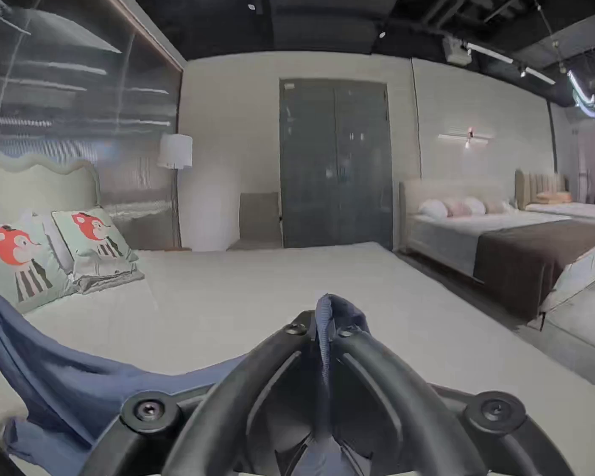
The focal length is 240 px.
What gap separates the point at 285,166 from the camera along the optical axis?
112.58 inches

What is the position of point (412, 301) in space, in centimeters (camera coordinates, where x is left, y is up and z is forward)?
(-34.0, -19.9, 65.8)

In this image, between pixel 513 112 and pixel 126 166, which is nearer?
pixel 126 166

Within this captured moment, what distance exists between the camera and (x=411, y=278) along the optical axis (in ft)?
2.736

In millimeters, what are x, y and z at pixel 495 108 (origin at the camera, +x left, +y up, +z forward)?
(-3203, 2054, 2625)

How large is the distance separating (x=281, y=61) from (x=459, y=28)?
10.163ft

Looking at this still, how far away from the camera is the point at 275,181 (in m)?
2.890

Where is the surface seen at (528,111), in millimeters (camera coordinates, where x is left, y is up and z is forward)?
(-4251, 2241, 2591)

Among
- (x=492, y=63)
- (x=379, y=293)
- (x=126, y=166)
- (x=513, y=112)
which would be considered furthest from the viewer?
(x=513, y=112)

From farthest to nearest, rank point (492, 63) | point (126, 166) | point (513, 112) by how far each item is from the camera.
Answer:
point (513, 112) > point (492, 63) > point (126, 166)

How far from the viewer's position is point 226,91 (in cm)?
266.5

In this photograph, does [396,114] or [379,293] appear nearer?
[379,293]

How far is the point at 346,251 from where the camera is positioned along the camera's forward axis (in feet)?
4.299

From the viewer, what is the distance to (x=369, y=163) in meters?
2.861

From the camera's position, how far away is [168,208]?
264.5 cm

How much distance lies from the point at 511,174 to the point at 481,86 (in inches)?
61.87

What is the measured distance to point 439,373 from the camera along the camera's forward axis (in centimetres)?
35.7

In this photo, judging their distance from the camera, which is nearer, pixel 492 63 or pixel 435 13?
pixel 435 13

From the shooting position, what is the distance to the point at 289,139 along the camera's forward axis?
2.798m

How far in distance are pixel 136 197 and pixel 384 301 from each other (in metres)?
2.340

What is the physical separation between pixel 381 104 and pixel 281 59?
147.6cm

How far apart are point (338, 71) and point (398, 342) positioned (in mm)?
3233

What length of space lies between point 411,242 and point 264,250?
2057 millimetres
